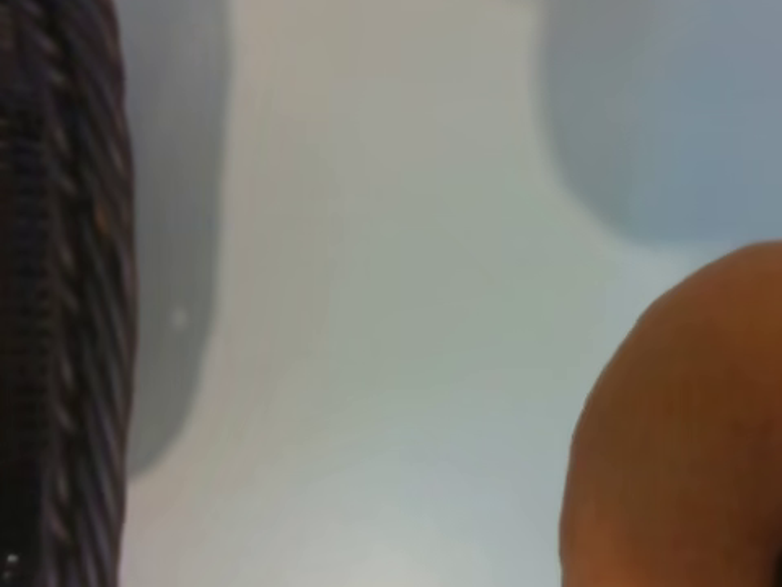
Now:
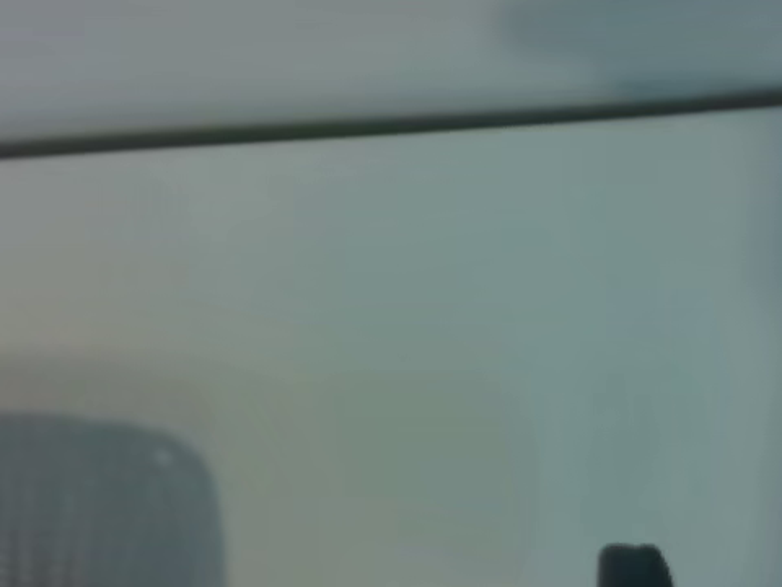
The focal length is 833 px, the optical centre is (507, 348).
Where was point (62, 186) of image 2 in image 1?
out of view
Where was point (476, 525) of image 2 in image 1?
[599, 61]
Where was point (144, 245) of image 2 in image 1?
out of view
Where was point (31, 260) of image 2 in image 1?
out of view
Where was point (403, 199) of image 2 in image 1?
out of view
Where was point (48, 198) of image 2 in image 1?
out of view
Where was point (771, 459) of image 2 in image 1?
out of view
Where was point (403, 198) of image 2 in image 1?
out of view
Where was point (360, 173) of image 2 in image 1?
out of view
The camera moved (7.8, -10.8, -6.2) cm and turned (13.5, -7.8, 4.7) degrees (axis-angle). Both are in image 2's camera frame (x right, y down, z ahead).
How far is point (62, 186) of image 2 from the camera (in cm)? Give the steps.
Same point in image 1: out of view, so can't triangulate
Depth: about 38.8 cm
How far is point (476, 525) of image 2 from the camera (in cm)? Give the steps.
Same point in image 1: (599, 61)
Lens distortion: small
Corrected for the turn = (599, 61) rotated by (-13.5, 7.8, -4.7) degrees = (693, 253)
Parallax in y = 253 - 525 = -272 px
Pixels from centre = 253 - 348 = -95 px
Depth = (focal length * move down - pixels from centre * move ahead) / parallax = (833 * (-10.8) - (-95) * (-6.2)) / (-272) = (-8996.4 - 589) / (-272) = -9585.4 / (-272) = 35.2 cm
